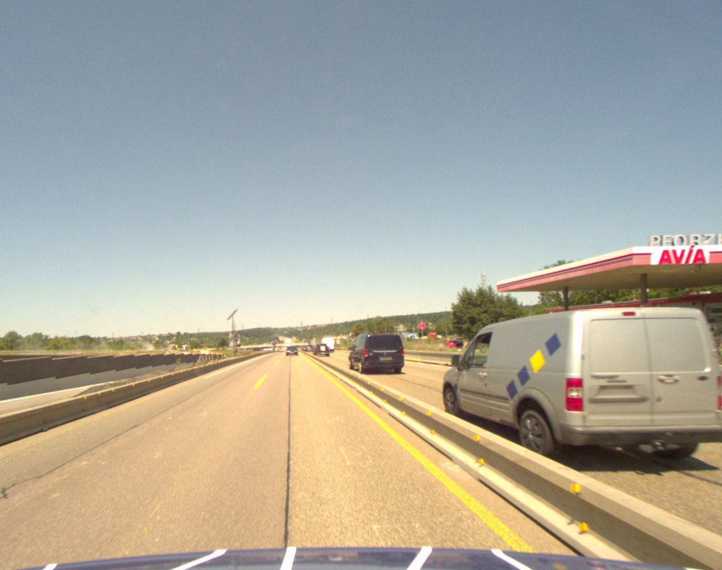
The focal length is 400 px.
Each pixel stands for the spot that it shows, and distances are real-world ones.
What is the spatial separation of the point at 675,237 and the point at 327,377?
1714 centimetres

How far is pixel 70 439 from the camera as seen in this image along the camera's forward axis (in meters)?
6.62

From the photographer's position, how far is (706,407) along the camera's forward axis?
3772 millimetres

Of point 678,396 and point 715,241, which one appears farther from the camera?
point 715,241

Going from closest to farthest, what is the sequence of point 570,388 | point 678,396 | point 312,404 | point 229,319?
1. point 678,396
2. point 570,388
3. point 312,404
4. point 229,319

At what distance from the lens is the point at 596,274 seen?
23.7 metres

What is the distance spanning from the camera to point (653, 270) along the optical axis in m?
22.9

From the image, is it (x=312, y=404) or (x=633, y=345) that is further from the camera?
(x=312, y=404)

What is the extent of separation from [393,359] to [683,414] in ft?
44.7

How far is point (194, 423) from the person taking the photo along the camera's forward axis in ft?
25.4

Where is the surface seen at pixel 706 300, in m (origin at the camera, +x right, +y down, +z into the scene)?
(24.06, 1.60, 33.69)

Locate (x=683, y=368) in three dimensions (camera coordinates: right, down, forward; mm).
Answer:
(2641, 748, 3831)

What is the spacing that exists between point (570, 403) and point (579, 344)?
63 cm

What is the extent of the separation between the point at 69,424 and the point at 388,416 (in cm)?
712

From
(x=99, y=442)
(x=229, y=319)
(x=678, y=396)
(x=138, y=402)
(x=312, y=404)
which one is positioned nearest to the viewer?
(x=678, y=396)

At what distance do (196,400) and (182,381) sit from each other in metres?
6.74

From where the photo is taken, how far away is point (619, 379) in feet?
13.2

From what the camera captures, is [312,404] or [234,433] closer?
[234,433]

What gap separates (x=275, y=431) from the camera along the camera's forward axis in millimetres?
6968

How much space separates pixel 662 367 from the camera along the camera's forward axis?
12.4 ft

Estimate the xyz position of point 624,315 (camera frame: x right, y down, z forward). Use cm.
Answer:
(2274, 313, 4044)

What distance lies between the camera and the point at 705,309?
110ft

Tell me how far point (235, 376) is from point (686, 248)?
71.3 ft
